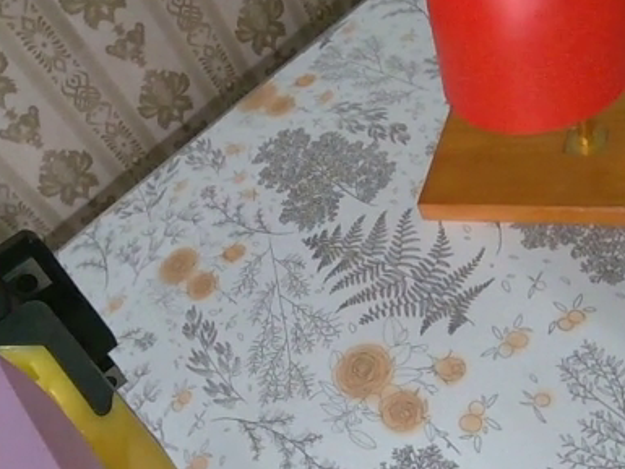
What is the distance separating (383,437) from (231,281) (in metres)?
0.197

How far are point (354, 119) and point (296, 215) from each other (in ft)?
0.384

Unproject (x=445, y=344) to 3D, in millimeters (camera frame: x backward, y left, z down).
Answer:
(-411, -86, 72)

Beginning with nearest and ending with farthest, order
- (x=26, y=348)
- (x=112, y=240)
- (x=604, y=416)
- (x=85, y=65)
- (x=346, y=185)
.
(x=26, y=348) → (x=604, y=416) → (x=346, y=185) → (x=112, y=240) → (x=85, y=65)

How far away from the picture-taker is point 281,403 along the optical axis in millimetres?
428

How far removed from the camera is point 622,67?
0.847 feet

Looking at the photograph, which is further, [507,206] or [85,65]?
[85,65]

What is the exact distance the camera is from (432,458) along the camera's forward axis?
1.198 feet

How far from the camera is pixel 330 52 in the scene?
0.685 metres

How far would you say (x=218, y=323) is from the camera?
0.498 meters

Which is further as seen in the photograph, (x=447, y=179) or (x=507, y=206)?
(x=447, y=179)

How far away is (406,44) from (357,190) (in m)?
0.191

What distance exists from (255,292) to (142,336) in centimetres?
10.7

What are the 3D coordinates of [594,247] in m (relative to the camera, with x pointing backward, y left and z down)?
(-0.416, -0.181, 0.009)

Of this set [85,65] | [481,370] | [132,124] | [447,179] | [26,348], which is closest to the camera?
[26,348]

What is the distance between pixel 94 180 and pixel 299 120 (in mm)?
260

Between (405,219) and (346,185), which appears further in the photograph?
(346,185)

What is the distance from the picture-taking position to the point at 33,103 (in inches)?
25.61

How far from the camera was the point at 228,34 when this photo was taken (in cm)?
73.9

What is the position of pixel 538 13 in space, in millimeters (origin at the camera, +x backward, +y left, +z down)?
(-233, -79, -77)

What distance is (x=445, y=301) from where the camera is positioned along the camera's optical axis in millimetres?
433

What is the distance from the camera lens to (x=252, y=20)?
2.452 ft

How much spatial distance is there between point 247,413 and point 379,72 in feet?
1.179
